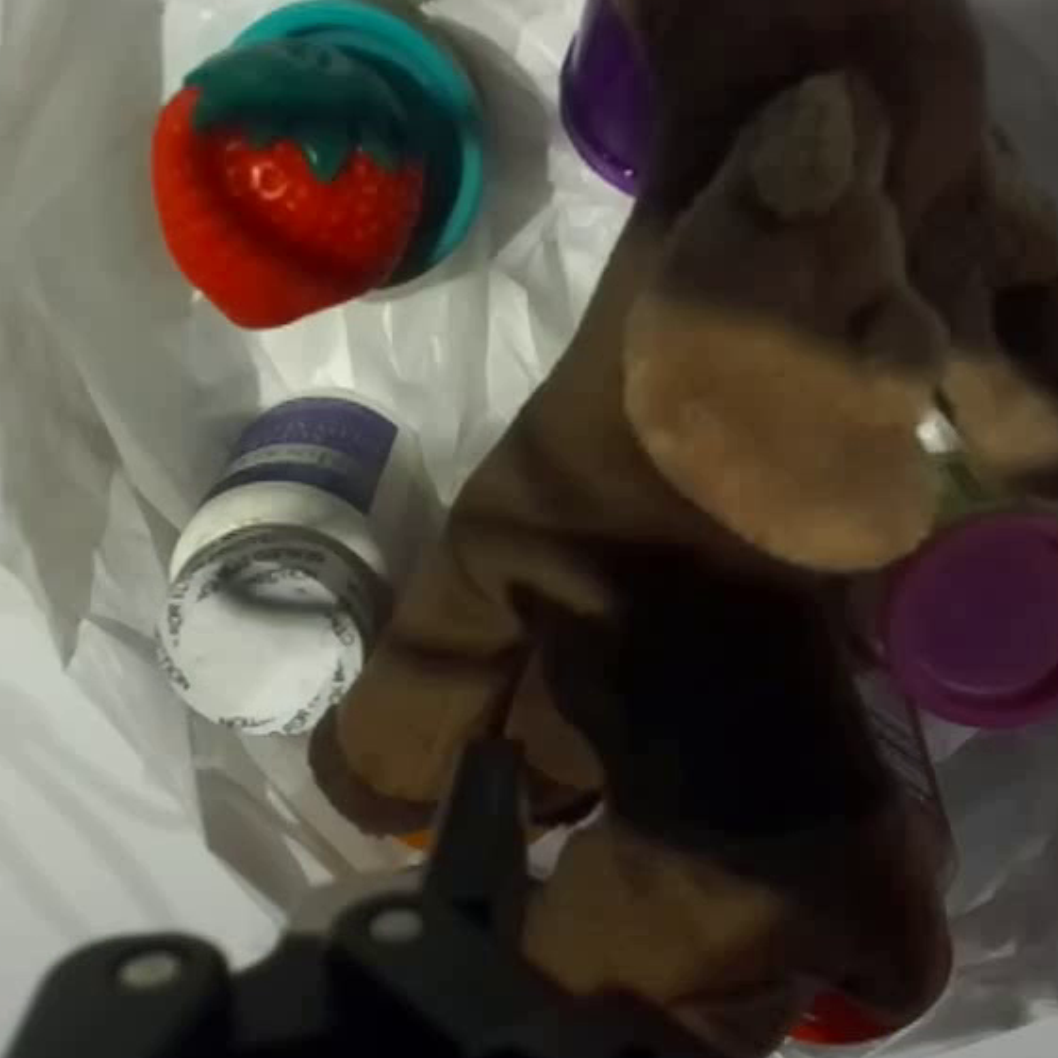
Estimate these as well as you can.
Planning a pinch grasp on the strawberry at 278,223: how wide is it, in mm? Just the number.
41
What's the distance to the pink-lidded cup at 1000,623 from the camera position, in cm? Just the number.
29.7
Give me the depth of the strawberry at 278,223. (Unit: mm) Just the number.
217
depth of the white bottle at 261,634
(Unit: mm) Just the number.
261
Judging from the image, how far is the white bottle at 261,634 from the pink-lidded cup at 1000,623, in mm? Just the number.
153
